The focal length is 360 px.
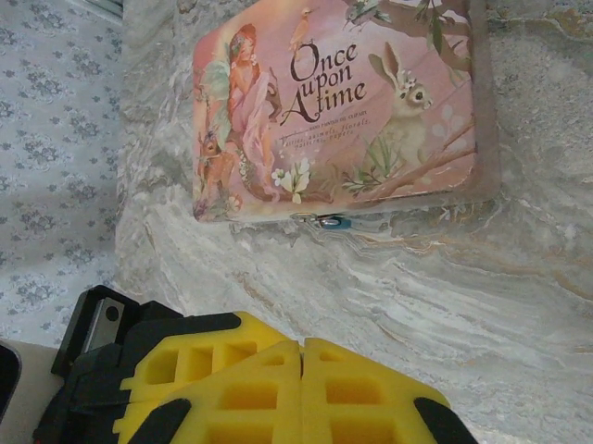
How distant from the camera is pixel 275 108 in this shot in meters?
0.279

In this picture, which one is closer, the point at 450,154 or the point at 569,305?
the point at 450,154

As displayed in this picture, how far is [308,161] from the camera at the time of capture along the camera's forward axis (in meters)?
0.258

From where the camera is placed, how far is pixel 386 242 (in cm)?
30.8

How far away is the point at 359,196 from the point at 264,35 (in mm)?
161

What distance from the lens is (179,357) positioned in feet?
0.364

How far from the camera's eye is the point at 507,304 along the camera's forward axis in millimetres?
250

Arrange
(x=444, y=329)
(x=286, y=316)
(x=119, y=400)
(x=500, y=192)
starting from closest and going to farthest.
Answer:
(x=119, y=400) < (x=500, y=192) < (x=444, y=329) < (x=286, y=316)

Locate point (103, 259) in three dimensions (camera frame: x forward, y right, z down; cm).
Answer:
(67.1, -36.3, 6.9)

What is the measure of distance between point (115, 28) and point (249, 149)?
0.604 meters

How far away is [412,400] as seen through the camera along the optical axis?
0.207ft

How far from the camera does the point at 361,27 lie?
0.233 metres

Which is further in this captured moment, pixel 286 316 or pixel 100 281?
pixel 100 281

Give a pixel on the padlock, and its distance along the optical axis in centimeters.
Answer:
(335, 223), 28.9 centimeters

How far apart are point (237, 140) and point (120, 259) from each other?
40.8cm

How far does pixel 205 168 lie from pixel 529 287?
0.272 meters

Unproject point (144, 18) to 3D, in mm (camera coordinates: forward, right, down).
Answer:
(587, -252, -336)

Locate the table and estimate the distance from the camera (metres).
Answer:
(435,315), 0.280 metres

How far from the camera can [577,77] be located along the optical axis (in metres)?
0.230
